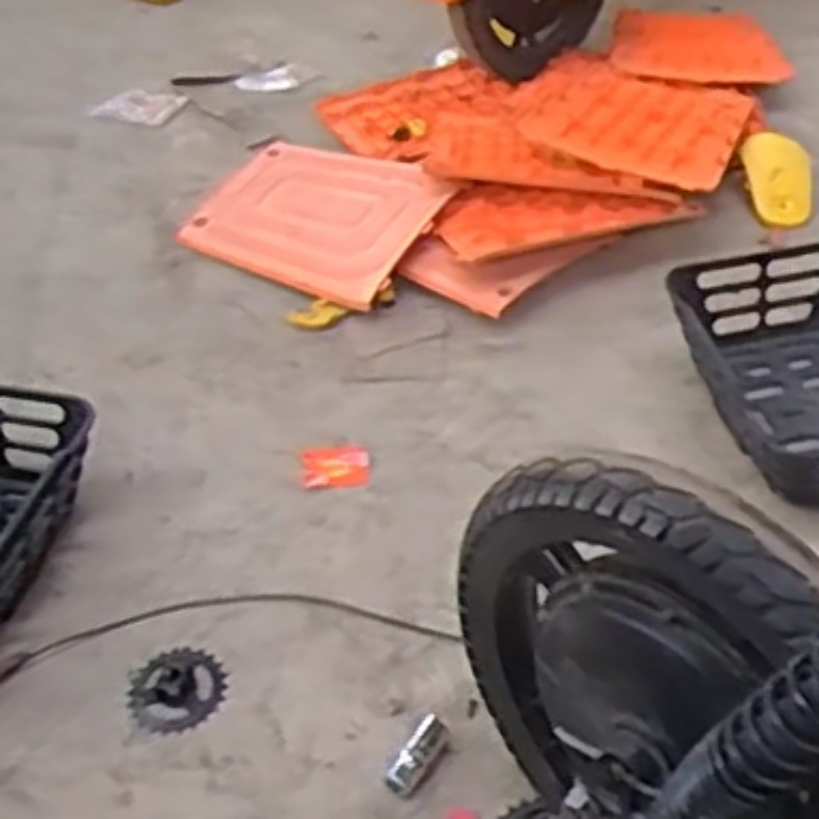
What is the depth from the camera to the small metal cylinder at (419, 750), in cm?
102.6
